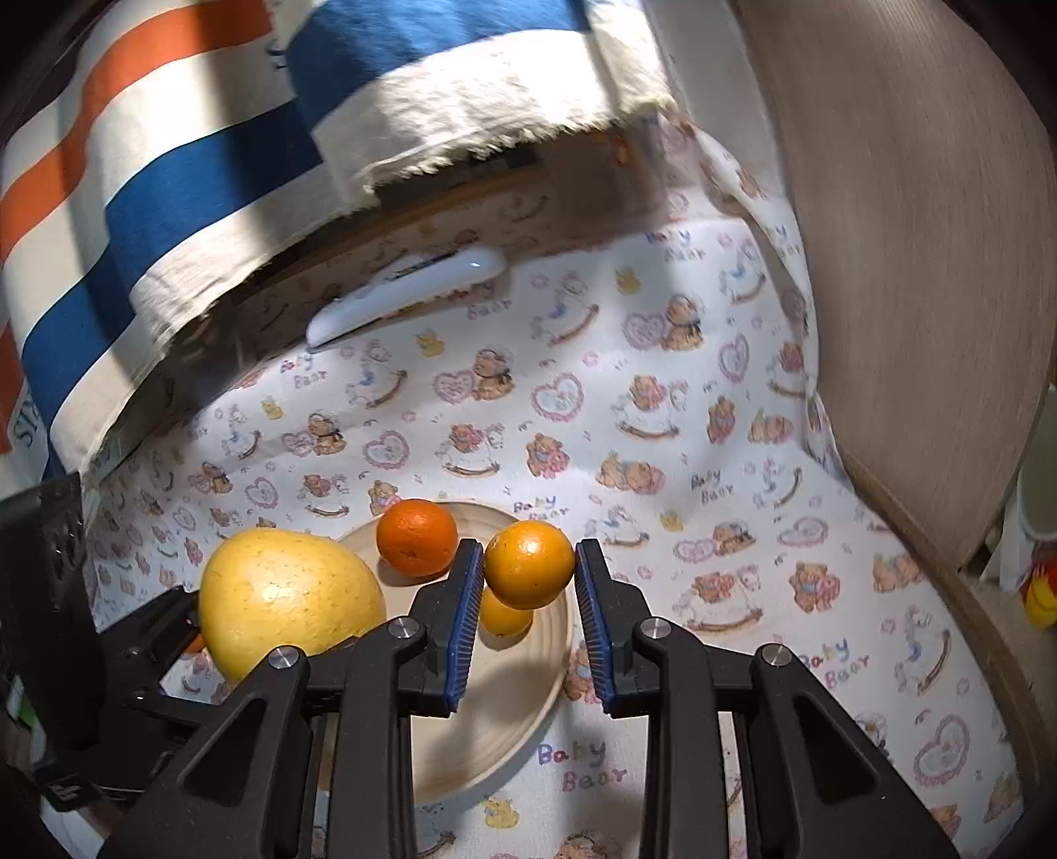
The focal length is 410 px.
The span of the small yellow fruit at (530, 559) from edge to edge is 26 millimetres.
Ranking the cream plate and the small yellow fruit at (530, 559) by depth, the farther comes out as the cream plate.
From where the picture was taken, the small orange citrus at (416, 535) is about 220 millimetres away.
